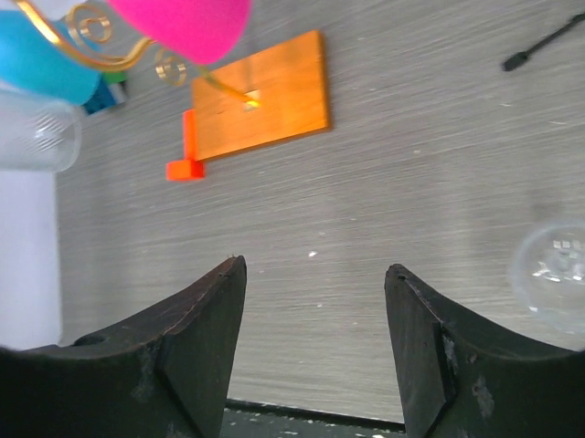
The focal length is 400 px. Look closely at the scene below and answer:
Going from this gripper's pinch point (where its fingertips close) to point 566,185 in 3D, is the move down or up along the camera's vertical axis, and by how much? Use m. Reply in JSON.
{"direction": "up", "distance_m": 0.047}

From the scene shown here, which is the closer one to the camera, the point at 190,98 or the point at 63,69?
the point at 63,69

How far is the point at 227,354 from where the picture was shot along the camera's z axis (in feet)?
0.394

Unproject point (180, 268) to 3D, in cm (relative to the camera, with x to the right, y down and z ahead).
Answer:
(-16.9, 7.6, 61.3)

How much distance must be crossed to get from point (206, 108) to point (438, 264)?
0.373 metres

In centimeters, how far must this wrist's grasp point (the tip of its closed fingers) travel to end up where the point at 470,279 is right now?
28.9

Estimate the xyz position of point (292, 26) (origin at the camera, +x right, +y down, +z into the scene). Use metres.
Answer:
(0.000, -0.246, 0.503)

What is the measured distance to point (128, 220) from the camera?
0.688m

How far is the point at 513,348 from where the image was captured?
63 mm

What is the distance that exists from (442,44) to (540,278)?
252 millimetres

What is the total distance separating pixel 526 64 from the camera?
0.354m

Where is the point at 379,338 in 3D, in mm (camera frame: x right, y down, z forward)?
(97, 133, 433)

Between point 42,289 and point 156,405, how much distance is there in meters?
0.922

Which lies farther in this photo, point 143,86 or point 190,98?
point 143,86

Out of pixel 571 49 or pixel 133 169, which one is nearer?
pixel 571 49

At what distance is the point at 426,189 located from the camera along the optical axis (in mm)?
406

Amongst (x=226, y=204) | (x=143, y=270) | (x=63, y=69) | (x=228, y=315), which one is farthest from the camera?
(x=143, y=270)

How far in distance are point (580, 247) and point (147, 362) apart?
1.253 ft

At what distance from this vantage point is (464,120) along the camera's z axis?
0.384 metres

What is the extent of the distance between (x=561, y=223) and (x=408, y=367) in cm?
31.7

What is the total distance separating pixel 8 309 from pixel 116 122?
1.425ft

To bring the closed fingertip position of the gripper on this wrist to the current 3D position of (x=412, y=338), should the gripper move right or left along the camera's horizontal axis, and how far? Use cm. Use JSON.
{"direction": "right", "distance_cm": 2.3}

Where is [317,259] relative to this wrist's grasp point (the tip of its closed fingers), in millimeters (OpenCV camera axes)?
(23, 32, 329)

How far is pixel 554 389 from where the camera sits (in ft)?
0.145

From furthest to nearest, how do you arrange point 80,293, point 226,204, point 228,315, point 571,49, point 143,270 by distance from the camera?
point 80,293 → point 143,270 → point 226,204 → point 571,49 → point 228,315

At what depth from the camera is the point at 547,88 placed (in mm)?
344

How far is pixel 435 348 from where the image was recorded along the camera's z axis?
0.079m
